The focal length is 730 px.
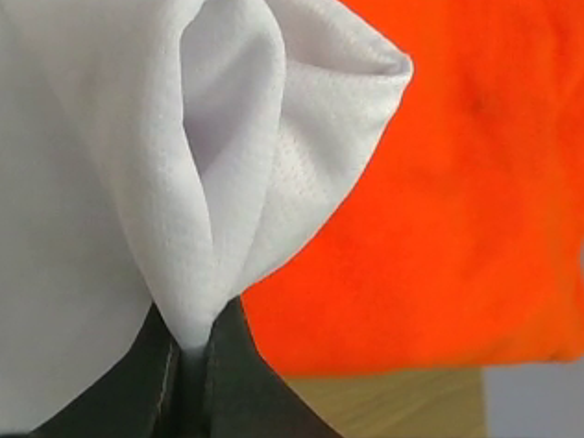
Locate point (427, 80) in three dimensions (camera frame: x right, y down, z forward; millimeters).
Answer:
(50, -52, 274)

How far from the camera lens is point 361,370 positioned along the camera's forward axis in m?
0.26

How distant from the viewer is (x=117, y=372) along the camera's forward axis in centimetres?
9.9

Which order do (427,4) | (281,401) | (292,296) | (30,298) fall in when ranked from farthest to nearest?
(427,4) → (292,296) → (30,298) → (281,401)

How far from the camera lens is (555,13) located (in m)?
0.33

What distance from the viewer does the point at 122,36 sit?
12.0 centimetres

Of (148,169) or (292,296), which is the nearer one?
(148,169)

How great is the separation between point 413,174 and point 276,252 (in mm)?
142

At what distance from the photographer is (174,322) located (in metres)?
0.12

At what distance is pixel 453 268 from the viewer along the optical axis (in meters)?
0.28

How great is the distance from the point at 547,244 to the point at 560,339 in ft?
0.15

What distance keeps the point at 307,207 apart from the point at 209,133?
2.3 cm

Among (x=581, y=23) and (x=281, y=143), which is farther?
(x=581, y=23)

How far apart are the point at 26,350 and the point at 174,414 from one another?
0.255ft

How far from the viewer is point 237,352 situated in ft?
0.35

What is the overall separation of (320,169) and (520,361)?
22.7cm

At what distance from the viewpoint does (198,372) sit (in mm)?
101

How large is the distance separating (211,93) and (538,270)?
232 millimetres

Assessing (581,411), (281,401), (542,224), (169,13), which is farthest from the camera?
(581,411)

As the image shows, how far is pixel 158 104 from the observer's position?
117 millimetres

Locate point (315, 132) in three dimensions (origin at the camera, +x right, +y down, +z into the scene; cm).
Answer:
(0.4, -1.5, 12.9)

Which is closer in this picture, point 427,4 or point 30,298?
point 30,298

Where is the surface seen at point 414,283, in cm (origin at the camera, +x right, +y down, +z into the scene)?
(4.3, 2.3, 26.3)
